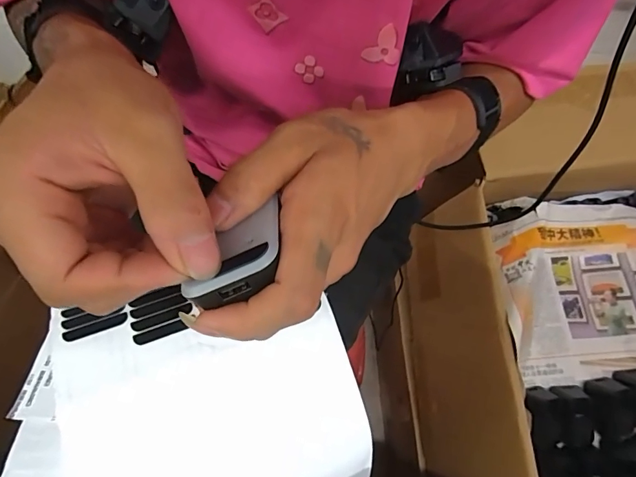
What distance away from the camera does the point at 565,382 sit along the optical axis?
566 mm

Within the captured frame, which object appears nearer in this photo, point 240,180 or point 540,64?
point 240,180

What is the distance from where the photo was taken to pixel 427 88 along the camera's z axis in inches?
11.90

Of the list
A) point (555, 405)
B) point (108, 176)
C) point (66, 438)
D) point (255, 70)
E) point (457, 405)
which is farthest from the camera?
point (457, 405)

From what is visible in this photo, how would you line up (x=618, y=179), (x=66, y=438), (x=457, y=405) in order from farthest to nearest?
(x=618, y=179) → (x=457, y=405) → (x=66, y=438)

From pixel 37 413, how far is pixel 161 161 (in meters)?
0.193

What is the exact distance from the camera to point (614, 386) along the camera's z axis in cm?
55.7

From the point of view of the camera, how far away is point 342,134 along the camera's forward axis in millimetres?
199

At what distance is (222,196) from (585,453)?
58.7 centimetres

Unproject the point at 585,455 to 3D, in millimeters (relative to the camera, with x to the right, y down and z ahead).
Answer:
(329, 268, 532)

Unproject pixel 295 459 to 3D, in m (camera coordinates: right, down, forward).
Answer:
(-0.014, 0.135, 0.260)

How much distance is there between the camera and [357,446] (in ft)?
0.903

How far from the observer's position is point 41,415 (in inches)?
9.73

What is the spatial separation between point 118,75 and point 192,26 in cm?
12.5

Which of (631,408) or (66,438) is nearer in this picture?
(66,438)

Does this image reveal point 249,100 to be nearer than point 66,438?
No

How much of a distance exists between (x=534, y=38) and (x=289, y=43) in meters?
0.168

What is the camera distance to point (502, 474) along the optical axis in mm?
547

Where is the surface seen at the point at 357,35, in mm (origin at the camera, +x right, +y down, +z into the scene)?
(24, -124, 261)

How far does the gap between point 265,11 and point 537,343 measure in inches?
21.30

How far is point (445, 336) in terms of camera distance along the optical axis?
708mm

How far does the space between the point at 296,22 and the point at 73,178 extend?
0.179 m

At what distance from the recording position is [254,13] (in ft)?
0.873
